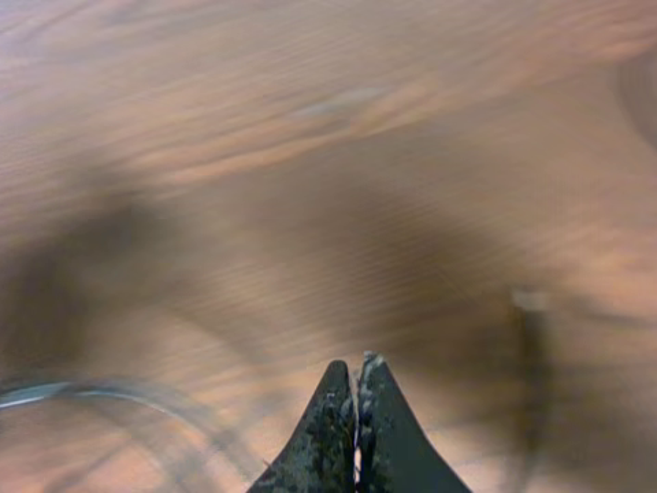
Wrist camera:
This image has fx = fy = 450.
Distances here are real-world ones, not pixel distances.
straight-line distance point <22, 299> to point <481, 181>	14.4 in
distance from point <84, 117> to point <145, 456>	12.1 in
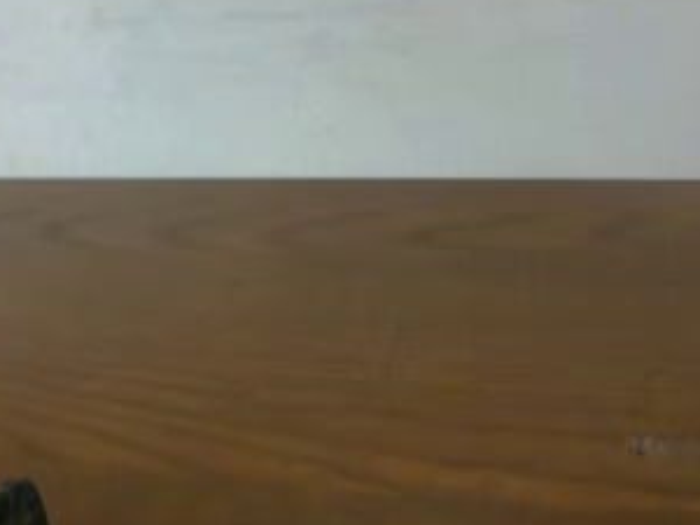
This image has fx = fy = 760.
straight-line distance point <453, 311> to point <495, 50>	9.3 in
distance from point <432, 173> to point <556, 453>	13.5 in
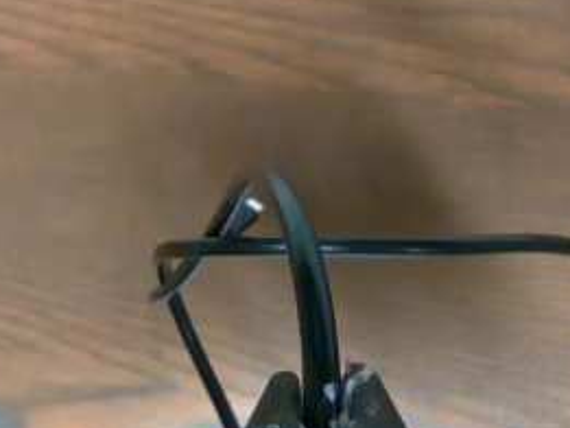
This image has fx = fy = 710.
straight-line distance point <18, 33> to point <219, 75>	6.2 in
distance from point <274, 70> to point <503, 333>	7.7 in
